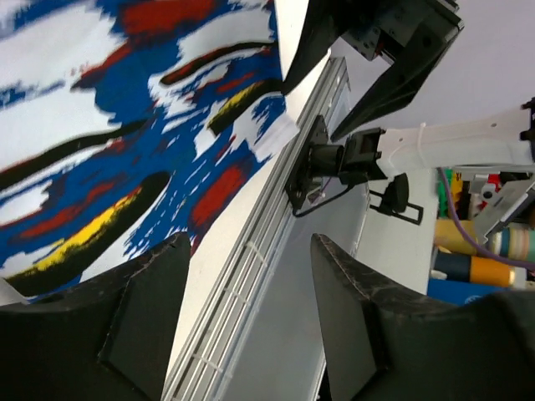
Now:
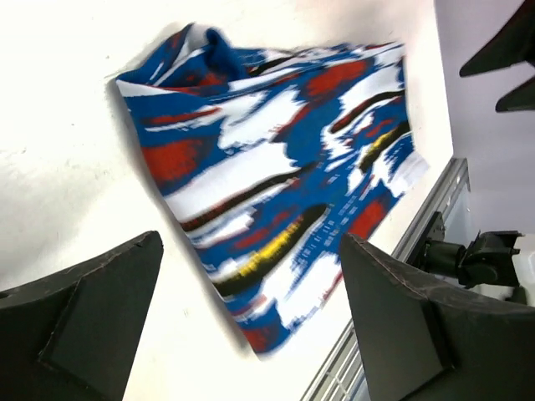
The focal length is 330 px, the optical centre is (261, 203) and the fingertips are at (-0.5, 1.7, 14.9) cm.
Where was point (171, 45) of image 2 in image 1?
out of view
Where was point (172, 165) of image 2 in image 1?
out of view
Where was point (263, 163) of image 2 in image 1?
[62, 118]
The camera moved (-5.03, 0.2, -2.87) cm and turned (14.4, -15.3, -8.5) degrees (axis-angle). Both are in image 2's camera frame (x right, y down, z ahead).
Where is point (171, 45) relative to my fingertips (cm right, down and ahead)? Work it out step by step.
Match in image 1: out of view, so can't triangulate
Depth by eye ≈ 22.1 cm
Right of the camera = (x - centre x) * depth / focal length = (171 - 261) * 22.1 / 330 = -6.0 cm
Down from the camera = (y - centre y) * depth / focal length = (45 - 203) * 22.1 / 330 = -10.6 cm
From the fingertips = (right, down, depth) - fingertips = (-6.0, -10.6, 22.1) - (-0.5, 1.7, 14.9) = (-5.5, -12.3, 7.2) cm
Between the fingers? no
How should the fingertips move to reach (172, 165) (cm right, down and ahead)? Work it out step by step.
Match in image 1: out of view, so can't triangulate
Depth by eye ≈ 22.1 cm
Right of the camera = (x - centre x) * depth / focal length = (172 - 261) * 22.1 / 330 = -6.0 cm
Down from the camera = (y - centre y) * depth / focal length = (165 - 203) * 22.1 / 330 = -2.5 cm
From the fingertips = (right, down, depth) - fingertips = (-6.0, -2.5, 22.1) - (-0.5, 1.7, 14.9) = (-5.5, -4.2, 7.2) cm
Between the fingers? no
